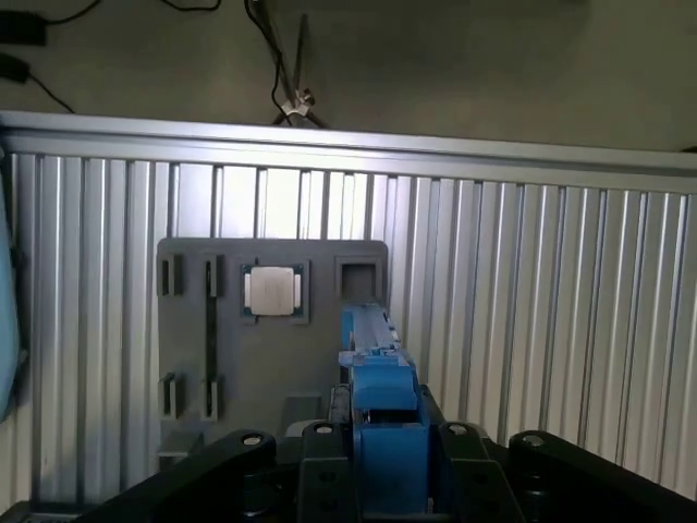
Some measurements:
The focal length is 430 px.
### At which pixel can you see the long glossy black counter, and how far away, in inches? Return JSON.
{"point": null, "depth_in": null}

### Estimate, in the real 3D scene, the distance from point (285, 93) to point (379, 454). Report lengths in inches. Return JSON.
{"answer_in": 29.9}

### Depth to point (147, 196), please. Report lengths in inches. Return JSON.
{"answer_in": 15.1}

### Locate the fixture plate and estimate the distance from the camera (inches). Return JSON.
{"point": [273, 372], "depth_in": 15.4}

